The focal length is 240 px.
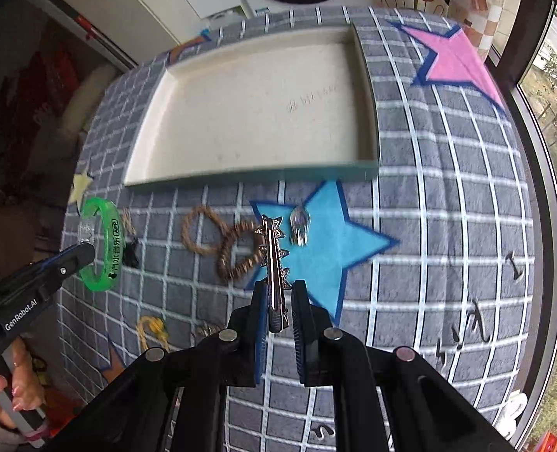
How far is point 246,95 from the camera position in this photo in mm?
263

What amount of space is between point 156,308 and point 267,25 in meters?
0.45

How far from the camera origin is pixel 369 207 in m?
0.20

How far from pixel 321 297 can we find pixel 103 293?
31.7cm

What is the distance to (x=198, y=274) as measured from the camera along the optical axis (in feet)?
0.78

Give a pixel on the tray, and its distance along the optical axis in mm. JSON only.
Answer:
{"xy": [253, 108], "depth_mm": 254}

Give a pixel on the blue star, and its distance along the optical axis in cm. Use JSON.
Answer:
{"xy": [330, 250], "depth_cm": 20.2}

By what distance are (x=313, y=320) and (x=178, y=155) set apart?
0.887 feet

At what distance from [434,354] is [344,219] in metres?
0.15

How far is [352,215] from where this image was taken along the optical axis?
203mm

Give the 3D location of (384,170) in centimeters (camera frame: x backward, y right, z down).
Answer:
(-20.0, 9.7, -5.1)

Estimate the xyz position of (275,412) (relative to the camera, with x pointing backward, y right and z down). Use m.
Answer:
(-0.183, -0.002, 0.184)

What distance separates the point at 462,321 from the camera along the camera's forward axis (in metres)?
0.15

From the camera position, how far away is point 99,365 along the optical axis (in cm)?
26.6

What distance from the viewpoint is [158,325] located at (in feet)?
0.77

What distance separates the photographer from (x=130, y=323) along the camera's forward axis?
0.835 feet

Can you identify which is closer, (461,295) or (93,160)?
(461,295)

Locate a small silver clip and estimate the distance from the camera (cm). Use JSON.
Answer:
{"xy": [300, 227], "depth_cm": 21.2}

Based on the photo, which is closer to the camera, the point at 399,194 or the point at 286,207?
the point at 399,194

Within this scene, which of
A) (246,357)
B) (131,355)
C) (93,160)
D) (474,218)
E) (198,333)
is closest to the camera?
(246,357)

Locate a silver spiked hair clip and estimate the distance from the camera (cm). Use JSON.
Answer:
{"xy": [273, 250], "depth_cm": 13.4}
